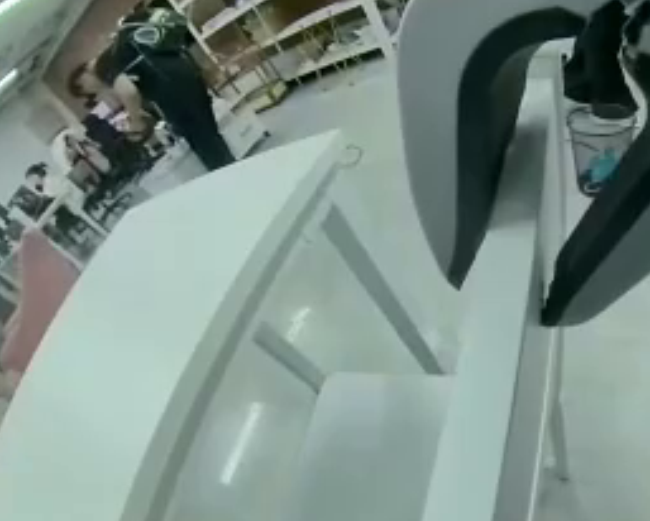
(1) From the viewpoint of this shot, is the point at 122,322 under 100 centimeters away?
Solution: yes
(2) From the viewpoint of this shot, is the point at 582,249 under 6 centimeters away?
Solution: no
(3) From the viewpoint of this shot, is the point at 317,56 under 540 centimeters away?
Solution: yes
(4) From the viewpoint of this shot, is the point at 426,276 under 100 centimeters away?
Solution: no
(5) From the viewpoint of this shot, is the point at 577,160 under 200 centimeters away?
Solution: yes
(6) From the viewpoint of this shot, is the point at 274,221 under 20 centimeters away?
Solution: no
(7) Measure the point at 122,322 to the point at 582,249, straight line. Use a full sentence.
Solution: distance from the point at 122,322 to the point at 582,249 is roughly 55.1 centimeters
